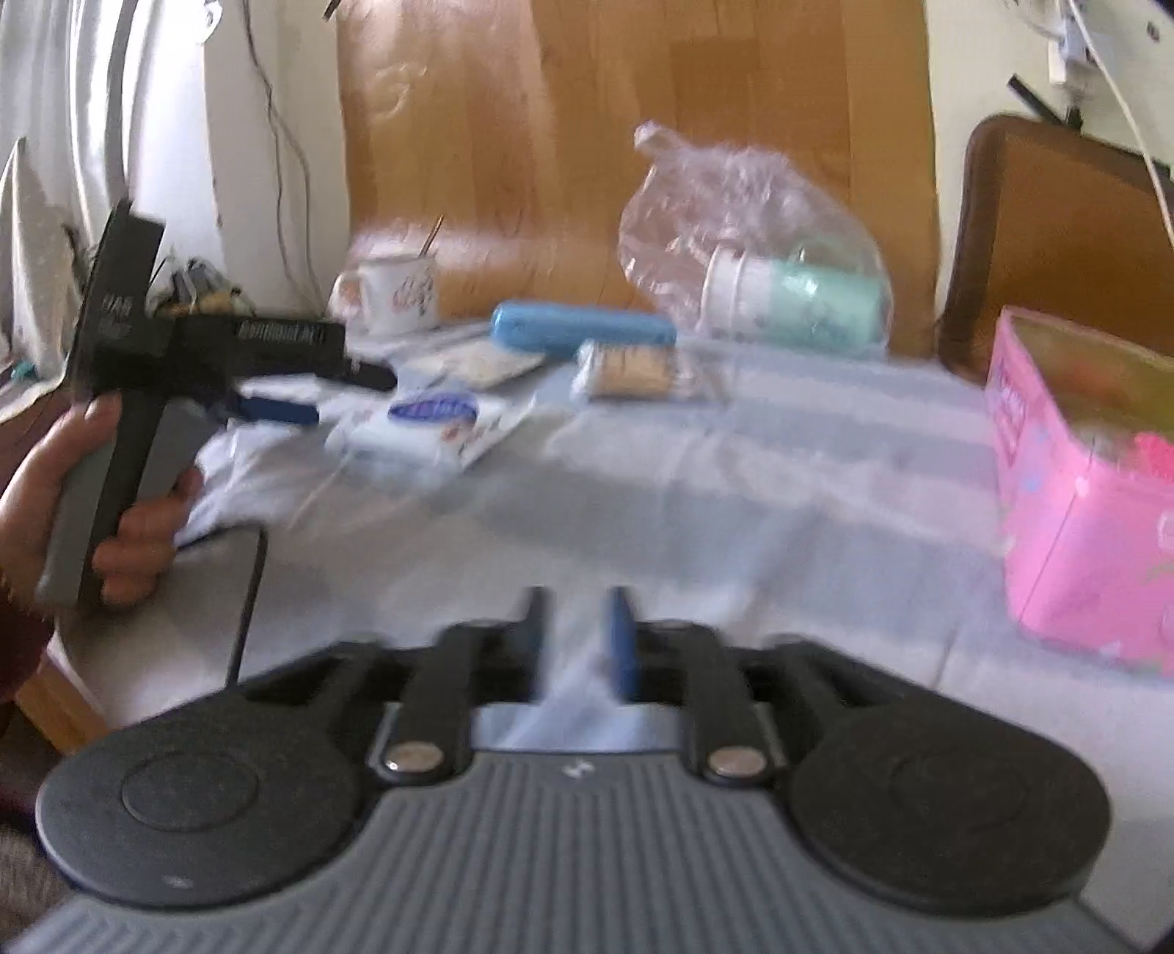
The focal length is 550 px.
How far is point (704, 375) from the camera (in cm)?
38.2
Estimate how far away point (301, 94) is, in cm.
62.9
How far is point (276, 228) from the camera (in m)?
0.738
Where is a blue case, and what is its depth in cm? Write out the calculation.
Location: (523, 326)
Edges: (492, 324), (674, 342)
Apparent span = √((674 - 492)² + (342 - 324)²) = 183 px
Real span ≈ 13.9 cm
Distance from the camera = focal length × real span / apparent span = 550 × 13.9 / 183 = 41.8 cm
